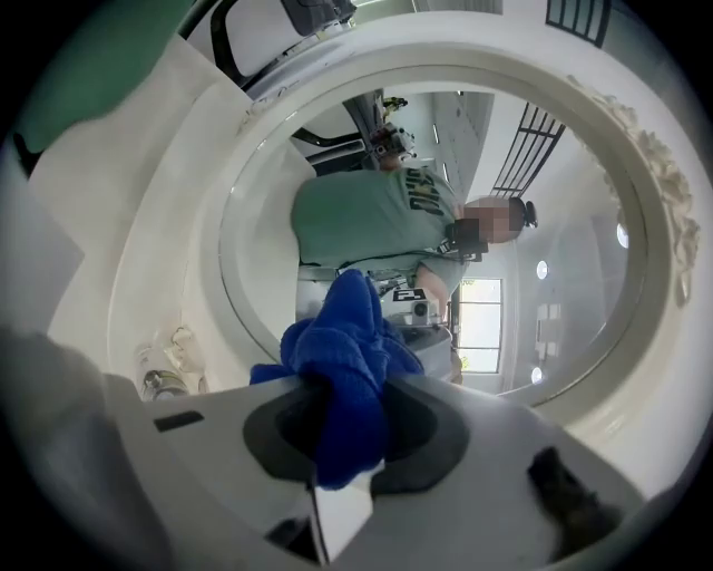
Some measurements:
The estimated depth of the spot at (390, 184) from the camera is 57 cm.
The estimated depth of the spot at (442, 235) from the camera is 55 cm.
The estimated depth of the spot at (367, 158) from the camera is 77 cm.
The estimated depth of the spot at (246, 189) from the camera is 26 cm.
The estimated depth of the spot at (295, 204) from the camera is 64 cm.
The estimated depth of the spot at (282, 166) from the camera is 54 cm.
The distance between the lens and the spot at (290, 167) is 58 cm.
